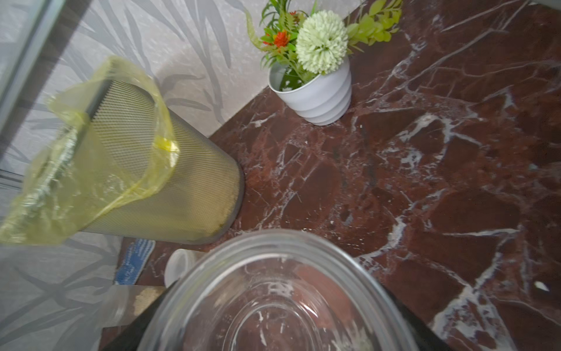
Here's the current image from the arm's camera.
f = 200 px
- How far away does the spot at pixel (95,62) sit from the point where this was shot (centimeters)?
- In camera coordinates, the spot at pixel (95,62) has a depth of 45.9 cm.
- How far away does the spot at pixel (408,18) sit from the point where this was shot (centimeters)?
- In camera coordinates, the spot at pixel (408,18) has a depth of 36.0 cm.
- How far away does the spot at pixel (368,28) sit from the point where this was shot (centimeters)?
- In camera coordinates, the spot at pixel (368,28) has a depth of 24.4 cm.
- How far away does the spot at pixel (229,27) sit from the point where this was shot (centimeters)?
- In camera coordinates, the spot at pixel (229,27) has a depth of 46.1 cm.
- How far away does the spot at pixel (291,35) sit from the point where this was shot (centimeters)?
- In camera coordinates, the spot at pixel (291,35) has a depth of 27.0 cm.
- How far away does the spot at pixel (495,101) sit from the point where this was shot (centimeters)?
- In camera coordinates, the spot at pixel (495,101) has a depth of 24.4 cm.
- What's the camera's distance to the spot at pixel (290,39) (centimeters)?
- The camera sees the spot at pixel (290,39) at a depth of 27.1 cm.
- Please determine how far apart the spot at pixel (290,39) and the spot at pixel (95,62) are. Answer in centimeters.
- The spot at pixel (95,62) lies at a distance from the spot at pixel (290,39) of about 48.2 cm.
